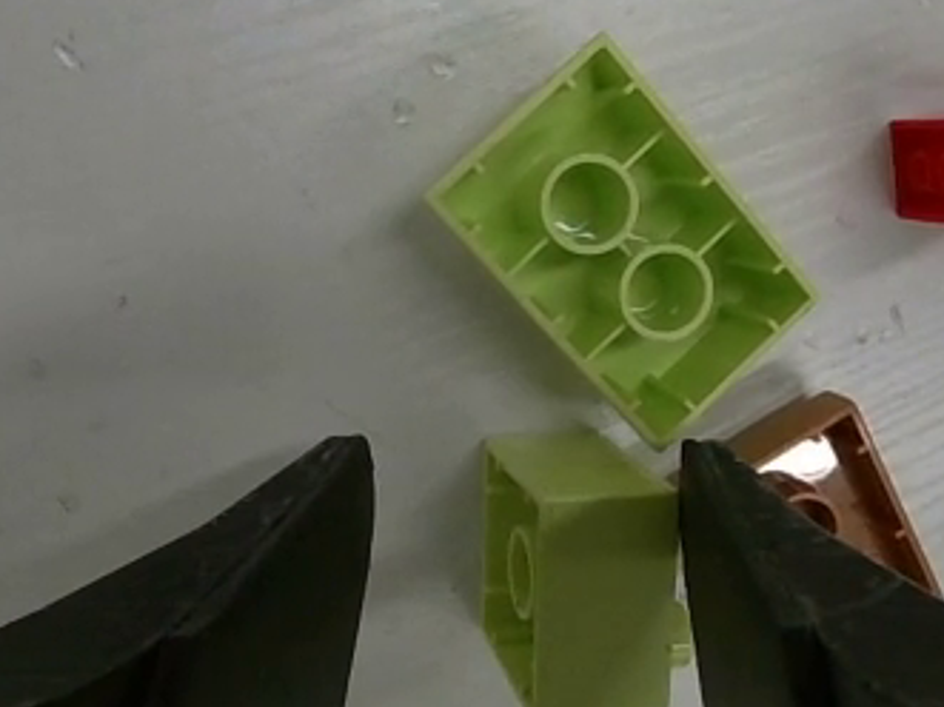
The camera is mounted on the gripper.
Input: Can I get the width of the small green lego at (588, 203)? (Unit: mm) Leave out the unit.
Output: 31
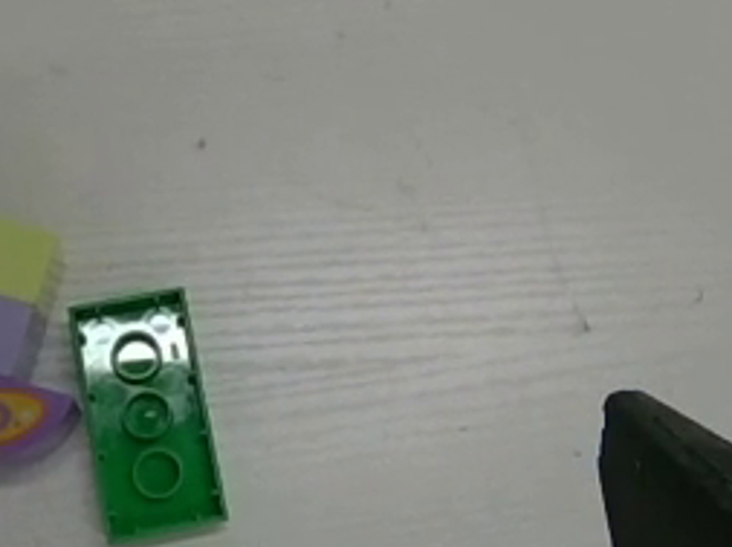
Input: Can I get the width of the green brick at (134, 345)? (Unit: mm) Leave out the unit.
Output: 32
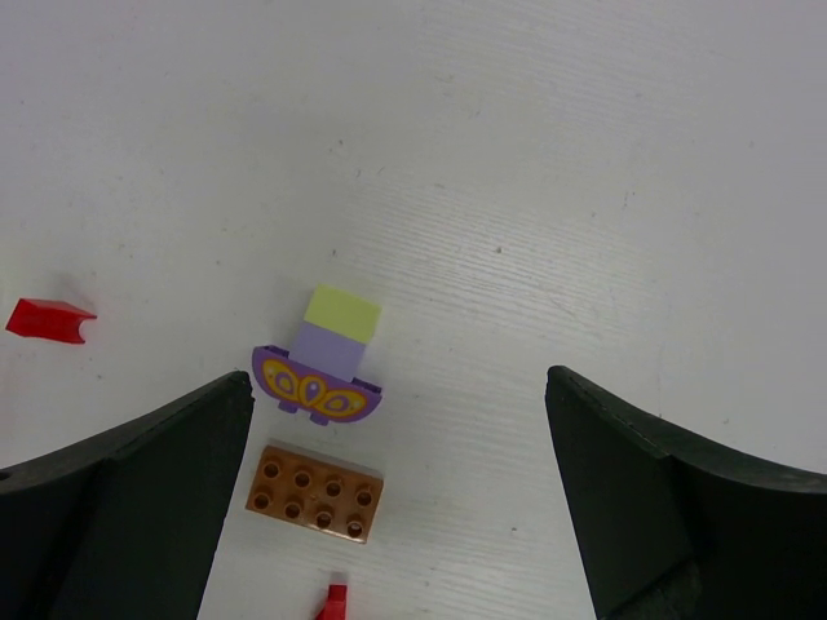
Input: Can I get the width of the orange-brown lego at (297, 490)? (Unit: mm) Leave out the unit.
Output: 32
